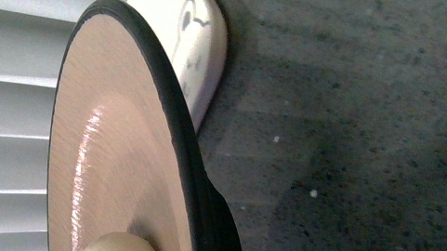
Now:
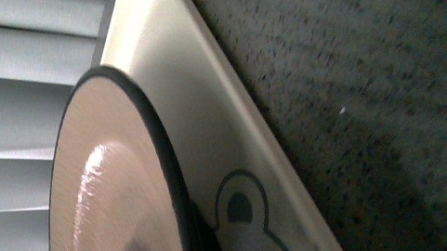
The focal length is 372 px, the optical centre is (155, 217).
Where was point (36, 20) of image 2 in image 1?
out of view
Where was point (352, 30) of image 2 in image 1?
out of view
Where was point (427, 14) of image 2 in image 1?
out of view
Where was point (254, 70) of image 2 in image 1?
out of view
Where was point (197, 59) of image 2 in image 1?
out of view
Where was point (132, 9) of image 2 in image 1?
out of view
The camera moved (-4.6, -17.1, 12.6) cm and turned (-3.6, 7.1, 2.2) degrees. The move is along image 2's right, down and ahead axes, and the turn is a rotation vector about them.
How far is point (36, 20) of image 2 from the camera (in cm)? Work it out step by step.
Same point in image 1: out of view, so can't triangulate
Depth: about 29.6 cm
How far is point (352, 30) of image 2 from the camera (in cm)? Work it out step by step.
Same point in image 1: out of view, so can't triangulate
Depth: about 10.4 cm
